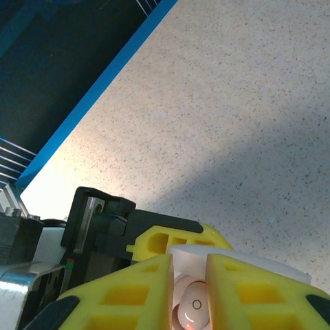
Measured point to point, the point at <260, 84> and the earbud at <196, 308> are 378 mm apart.
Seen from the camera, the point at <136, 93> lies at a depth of 553 mm.
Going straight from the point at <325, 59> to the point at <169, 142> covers 266 mm.
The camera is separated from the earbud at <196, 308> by 118 mm.
